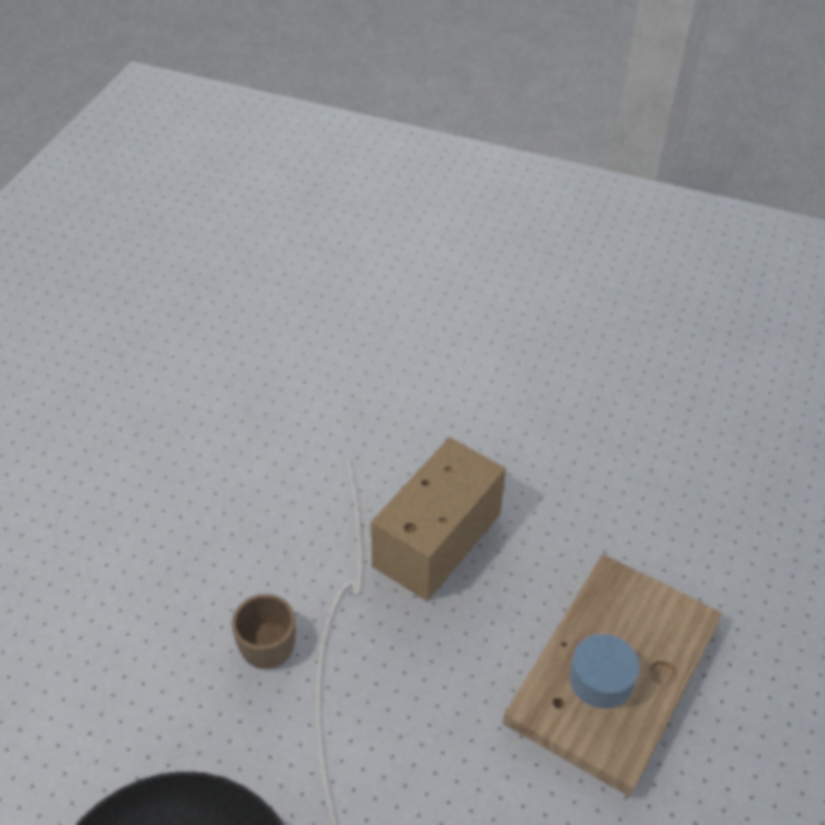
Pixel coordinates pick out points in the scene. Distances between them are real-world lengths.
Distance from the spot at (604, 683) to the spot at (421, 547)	17.9 cm
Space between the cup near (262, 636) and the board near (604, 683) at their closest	18.0 cm
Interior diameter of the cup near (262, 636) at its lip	4.5 cm
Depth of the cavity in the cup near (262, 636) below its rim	3.8 cm
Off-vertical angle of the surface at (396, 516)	89°
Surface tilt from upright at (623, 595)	90°
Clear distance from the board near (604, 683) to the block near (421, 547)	10.0 cm
